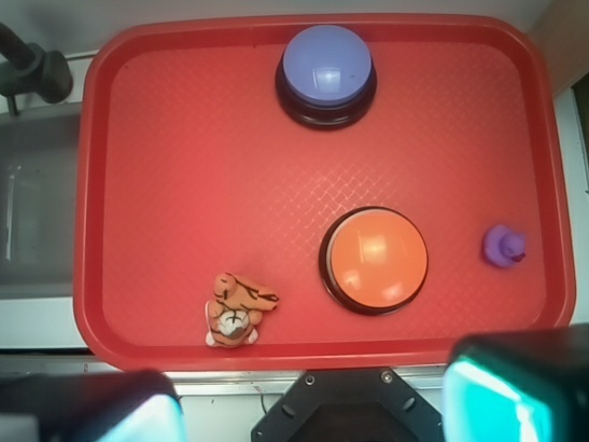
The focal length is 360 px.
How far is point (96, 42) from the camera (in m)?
0.32
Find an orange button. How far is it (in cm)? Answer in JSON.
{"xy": [376, 259], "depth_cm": 26.5}
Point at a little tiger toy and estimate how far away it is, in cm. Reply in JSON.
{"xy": [238, 308], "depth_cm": 27.9}
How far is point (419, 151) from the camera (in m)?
0.31
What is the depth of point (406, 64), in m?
0.31
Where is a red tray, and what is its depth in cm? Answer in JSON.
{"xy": [186, 162], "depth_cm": 30.3}
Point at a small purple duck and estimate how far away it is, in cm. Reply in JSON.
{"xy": [503, 245], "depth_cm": 29.0}
